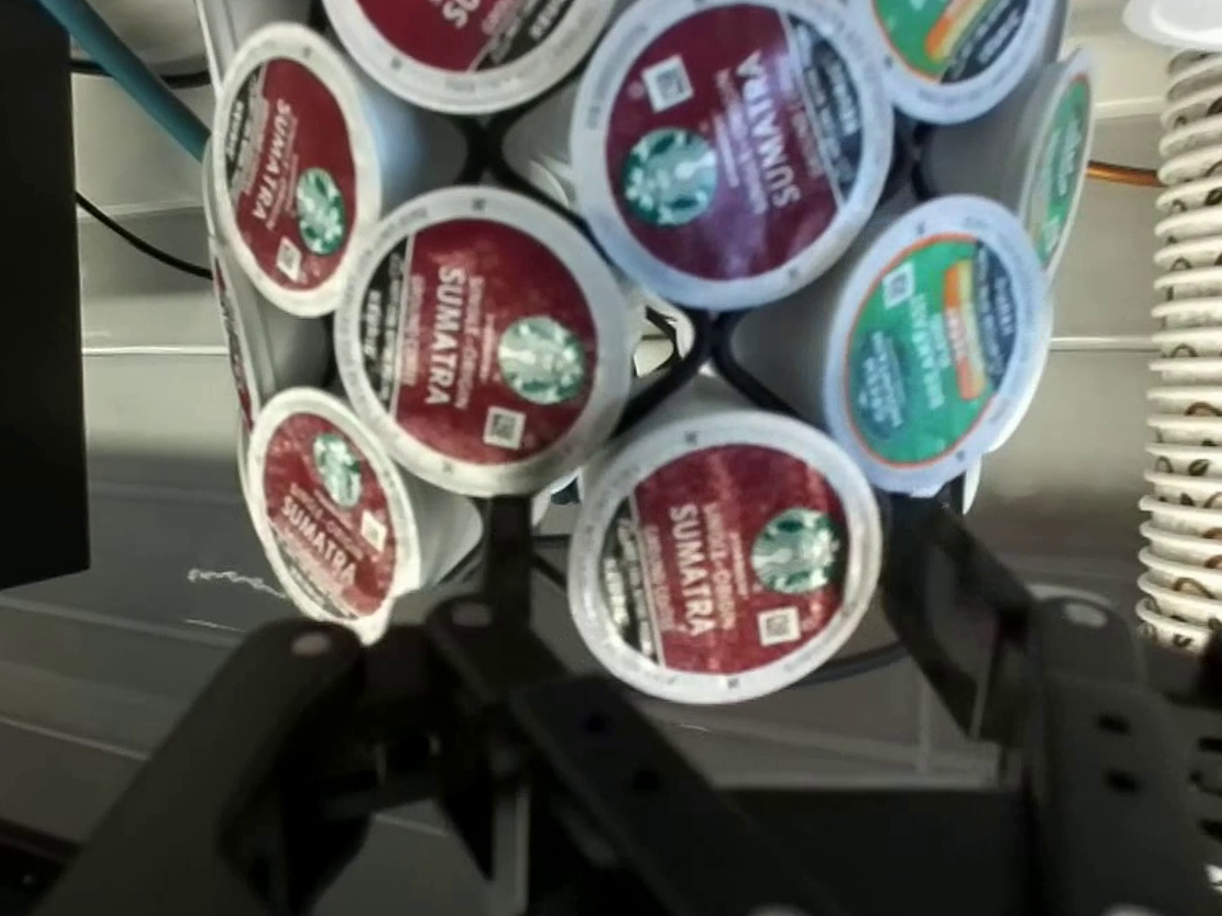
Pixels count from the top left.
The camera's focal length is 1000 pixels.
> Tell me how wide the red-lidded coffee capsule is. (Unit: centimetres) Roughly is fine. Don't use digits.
Five centimetres
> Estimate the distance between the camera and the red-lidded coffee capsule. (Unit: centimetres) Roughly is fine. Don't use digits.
Sixteen centimetres
